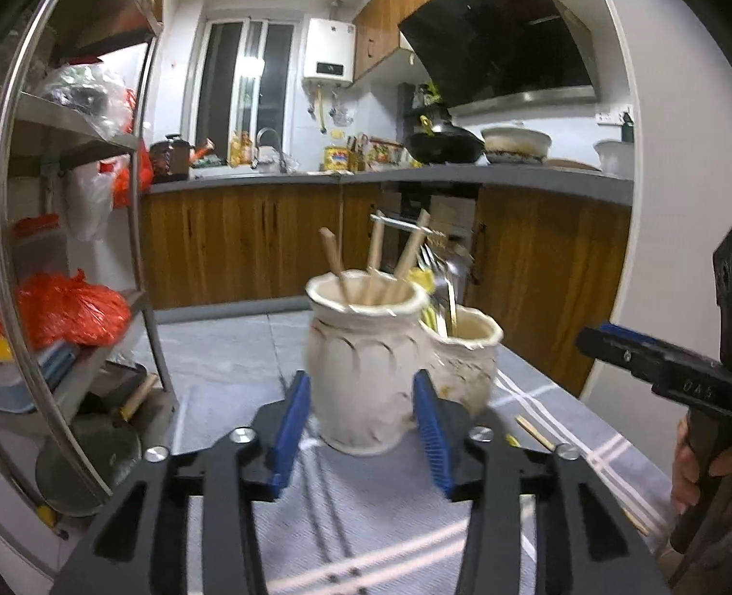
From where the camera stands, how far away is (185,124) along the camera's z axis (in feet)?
5.075

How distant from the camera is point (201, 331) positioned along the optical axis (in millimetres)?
1400

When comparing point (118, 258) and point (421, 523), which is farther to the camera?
point (118, 258)

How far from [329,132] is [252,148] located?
22.01 inches

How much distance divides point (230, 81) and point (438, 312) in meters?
2.364

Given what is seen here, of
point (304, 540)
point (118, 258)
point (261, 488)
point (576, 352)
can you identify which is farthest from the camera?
point (118, 258)

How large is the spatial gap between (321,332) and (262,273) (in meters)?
1.482

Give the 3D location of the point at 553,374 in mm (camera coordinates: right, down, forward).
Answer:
(370, 149, 489)

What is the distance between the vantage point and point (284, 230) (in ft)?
5.026

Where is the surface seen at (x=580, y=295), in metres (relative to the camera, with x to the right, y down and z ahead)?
(0.381, -0.007, 0.429)

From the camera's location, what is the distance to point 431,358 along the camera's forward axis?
218 millimetres

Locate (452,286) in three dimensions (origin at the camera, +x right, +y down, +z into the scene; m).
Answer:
(0.084, -0.011, 0.282)

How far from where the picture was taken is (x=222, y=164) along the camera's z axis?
5.828 feet

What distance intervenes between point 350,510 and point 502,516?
16.2 centimetres

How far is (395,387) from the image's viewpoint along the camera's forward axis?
191 millimetres

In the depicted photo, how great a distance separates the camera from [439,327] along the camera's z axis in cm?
27.4

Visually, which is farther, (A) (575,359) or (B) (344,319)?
(A) (575,359)

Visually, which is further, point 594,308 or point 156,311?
point 156,311

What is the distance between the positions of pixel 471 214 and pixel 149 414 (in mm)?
1052

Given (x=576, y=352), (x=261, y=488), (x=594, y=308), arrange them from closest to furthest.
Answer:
(x=261, y=488), (x=594, y=308), (x=576, y=352)

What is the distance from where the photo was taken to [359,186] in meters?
1.346

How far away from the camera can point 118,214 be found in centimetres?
104.1

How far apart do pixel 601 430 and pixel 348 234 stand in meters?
1.448
